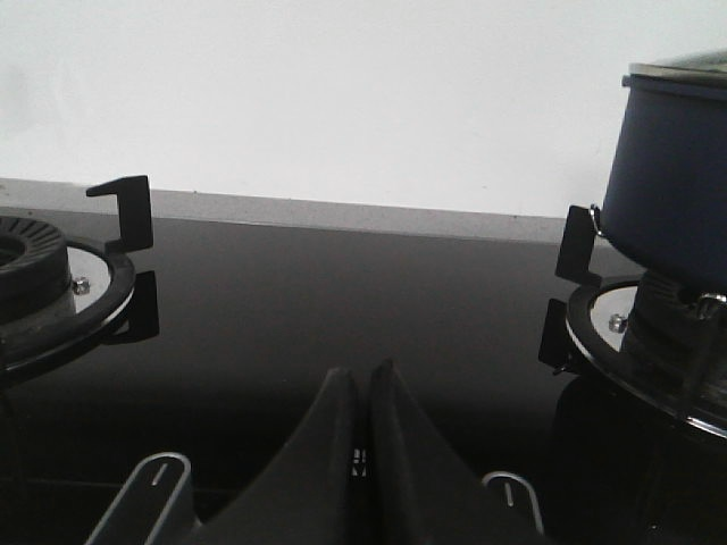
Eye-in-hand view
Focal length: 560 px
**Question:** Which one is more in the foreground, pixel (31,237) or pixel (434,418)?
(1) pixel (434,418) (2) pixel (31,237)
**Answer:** (1)

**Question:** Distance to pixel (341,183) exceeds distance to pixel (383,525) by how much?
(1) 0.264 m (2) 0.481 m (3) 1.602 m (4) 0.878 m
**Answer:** (2)

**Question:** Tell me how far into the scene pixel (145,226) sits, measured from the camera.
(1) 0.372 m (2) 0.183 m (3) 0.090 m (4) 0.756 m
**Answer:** (1)

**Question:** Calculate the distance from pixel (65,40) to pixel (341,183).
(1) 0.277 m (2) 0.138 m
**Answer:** (1)

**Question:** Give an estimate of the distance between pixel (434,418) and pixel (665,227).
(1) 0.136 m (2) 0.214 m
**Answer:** (1)

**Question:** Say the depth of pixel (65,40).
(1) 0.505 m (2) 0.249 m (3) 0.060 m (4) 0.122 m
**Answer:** (1)

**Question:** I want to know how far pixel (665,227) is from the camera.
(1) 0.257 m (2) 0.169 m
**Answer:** (1)

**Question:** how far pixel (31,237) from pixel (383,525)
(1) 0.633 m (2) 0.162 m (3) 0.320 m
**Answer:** (3)

